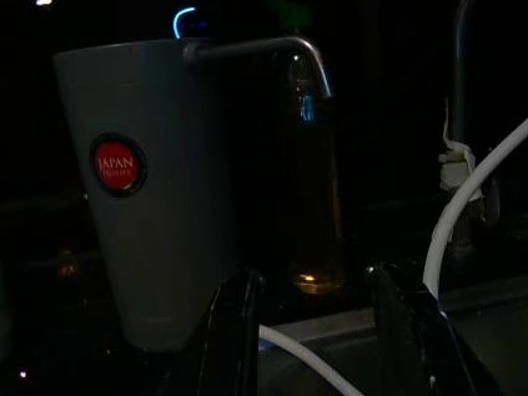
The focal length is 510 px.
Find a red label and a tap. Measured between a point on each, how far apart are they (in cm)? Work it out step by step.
Red label: at (117, 164), depth ≈ 36.6 cm
Tap: at (197, 51), depth ≈ 35.5 cm
Difference across the image ≈ 9.7 cm
Depth difference = 36.6 − 35.5 = 1.1 cm
Total distance = √(difference across the image² + depth difference²) = √(9.7² + 1.1²) = 9.8 cm
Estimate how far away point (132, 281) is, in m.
0.401
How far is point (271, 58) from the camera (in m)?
0.443
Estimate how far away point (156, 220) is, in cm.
38.0
